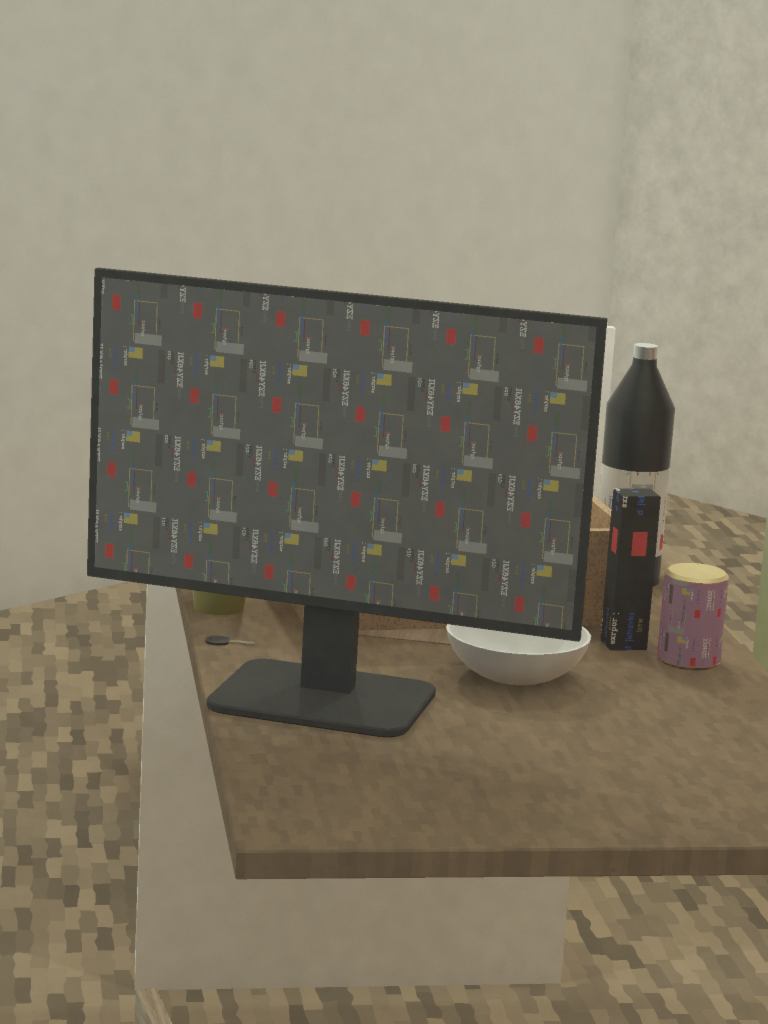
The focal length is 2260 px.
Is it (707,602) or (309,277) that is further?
(309,277)

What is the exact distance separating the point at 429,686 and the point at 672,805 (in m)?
0.369

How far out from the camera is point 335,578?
2.395 meters

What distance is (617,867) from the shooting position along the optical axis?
82.42 inches

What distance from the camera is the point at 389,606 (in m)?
2.387

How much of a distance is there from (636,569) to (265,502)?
0.495 m

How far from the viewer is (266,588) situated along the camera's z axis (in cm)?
241.9

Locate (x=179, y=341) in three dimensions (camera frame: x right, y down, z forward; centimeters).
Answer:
(-21.5, -17.9, 238.0)

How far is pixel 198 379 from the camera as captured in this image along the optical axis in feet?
7.821

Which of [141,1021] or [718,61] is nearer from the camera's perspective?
[141,1021]

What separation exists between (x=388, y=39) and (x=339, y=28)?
0.192 m

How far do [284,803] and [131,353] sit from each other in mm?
538

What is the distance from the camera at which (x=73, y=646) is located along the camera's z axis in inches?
202.72

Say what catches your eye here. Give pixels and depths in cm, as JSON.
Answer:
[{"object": "monitor", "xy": [343, 470], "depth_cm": 236.5}, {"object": "bowl", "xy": [516, 664], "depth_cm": 247.4}]

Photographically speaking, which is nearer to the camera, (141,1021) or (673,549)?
(141,1021)

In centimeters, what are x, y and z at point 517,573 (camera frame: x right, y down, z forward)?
(13.8, 6.4, 234.2)

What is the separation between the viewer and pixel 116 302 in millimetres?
2388

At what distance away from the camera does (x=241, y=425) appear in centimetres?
238.3
